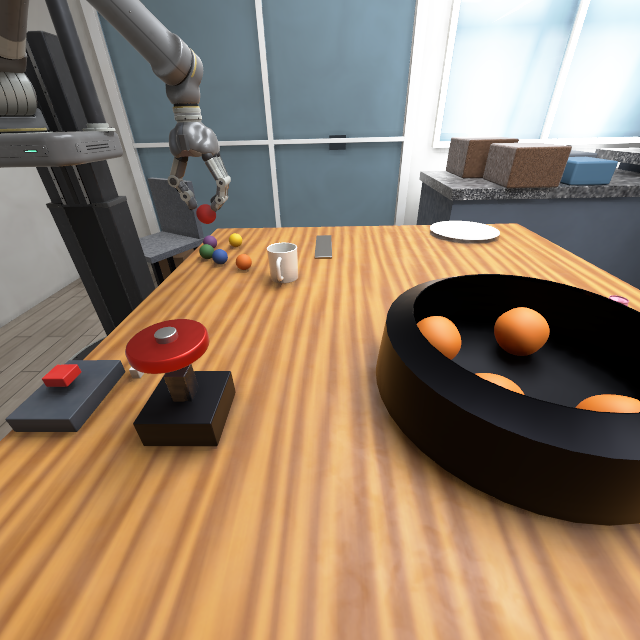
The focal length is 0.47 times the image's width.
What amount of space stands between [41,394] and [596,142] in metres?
3.508

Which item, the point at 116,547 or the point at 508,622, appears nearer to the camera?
the point at 508,622

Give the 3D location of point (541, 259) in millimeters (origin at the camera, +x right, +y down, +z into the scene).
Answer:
(719, -196, 1036)

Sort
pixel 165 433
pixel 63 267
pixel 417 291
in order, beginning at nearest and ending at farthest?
pixel 165 433, pixel 417 291, pixel 63 267

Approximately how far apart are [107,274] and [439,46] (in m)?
2.547

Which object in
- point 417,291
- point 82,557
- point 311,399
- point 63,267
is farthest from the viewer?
point 63,267

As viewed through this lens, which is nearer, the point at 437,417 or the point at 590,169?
the point at 437,417

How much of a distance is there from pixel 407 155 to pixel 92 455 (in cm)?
270.5

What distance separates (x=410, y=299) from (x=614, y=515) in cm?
36.8

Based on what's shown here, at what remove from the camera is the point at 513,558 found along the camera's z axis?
0.339 m

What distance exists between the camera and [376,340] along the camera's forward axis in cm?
67.8

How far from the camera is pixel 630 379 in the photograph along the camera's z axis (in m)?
0.553

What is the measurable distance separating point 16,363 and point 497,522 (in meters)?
2.449

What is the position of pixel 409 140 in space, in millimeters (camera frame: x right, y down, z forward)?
(682, -1368, 2435)

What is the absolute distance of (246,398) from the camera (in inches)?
21.42

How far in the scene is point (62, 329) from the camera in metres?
2.142

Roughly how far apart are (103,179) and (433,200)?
6.146 feet

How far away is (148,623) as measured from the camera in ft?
0.989

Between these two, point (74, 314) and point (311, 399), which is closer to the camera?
point (311, 399)

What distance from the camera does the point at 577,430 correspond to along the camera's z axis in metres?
0.331

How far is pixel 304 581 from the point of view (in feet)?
1.070

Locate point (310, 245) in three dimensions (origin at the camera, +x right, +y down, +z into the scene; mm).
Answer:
(-36, -281, 1204)

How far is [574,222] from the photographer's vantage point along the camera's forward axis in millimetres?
1870
